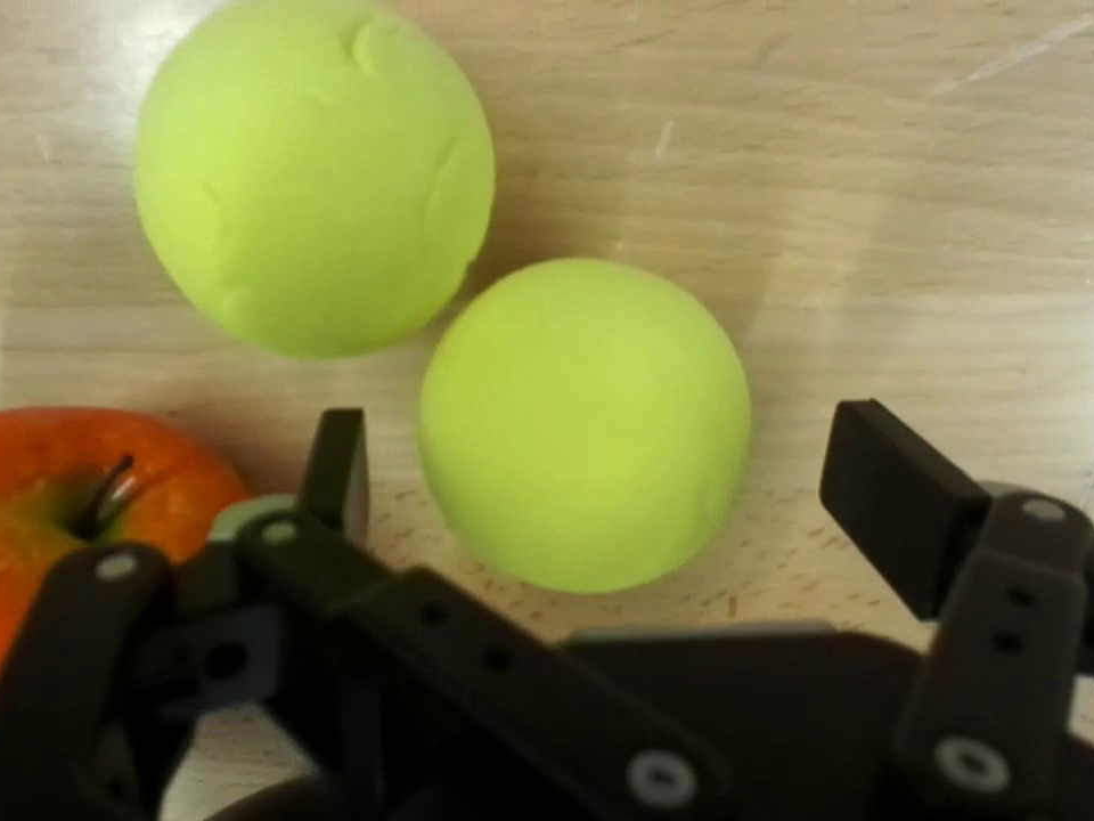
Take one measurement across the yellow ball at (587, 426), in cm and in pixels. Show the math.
True size ≈ 5.5 cm
Endpoints: (420, 400), (747, 452)
Size in the image = sqrt((747 - 420)^2 + (452 - 400)^2) = 331 px
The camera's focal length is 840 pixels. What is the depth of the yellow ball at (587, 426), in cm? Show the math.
Depth = focal length * true size / size in the image = 840 * 5.5 / 331 = 14.0 cm
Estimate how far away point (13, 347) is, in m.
0.205
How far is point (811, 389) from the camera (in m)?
0.170
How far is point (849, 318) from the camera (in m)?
0.165
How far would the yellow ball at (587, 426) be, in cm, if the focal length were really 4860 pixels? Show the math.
Depth = focal length * true size / size in the image = 4860 * 5.5 / 331 = 80.8 cm
